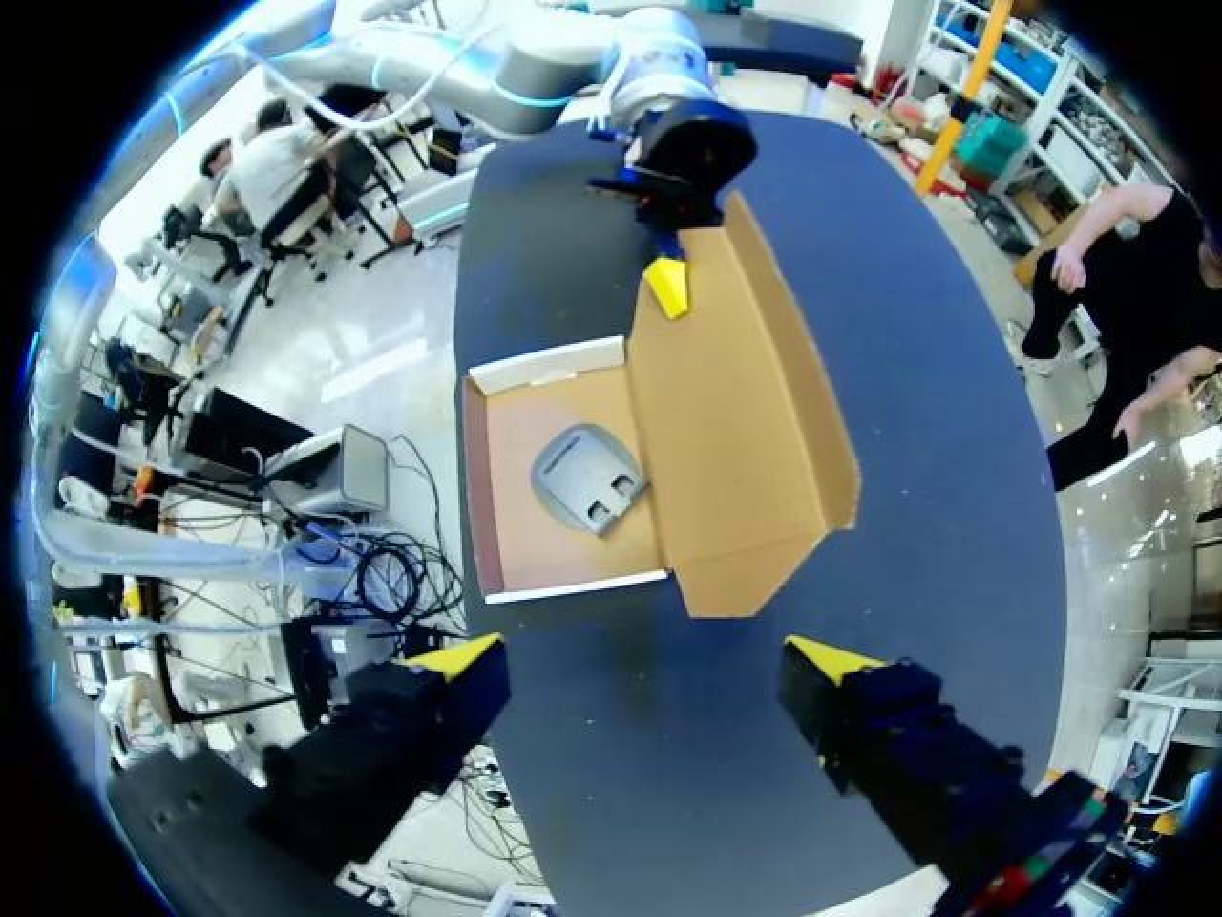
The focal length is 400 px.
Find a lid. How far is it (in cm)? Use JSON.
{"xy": [745, 402], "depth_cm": 20.5}
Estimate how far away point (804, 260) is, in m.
0.375
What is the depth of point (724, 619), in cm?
31.2
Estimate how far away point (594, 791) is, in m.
0.288
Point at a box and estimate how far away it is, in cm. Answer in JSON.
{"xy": [499, 480], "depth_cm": 34.6}
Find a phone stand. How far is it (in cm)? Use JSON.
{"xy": [589, 480], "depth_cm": 31.8}
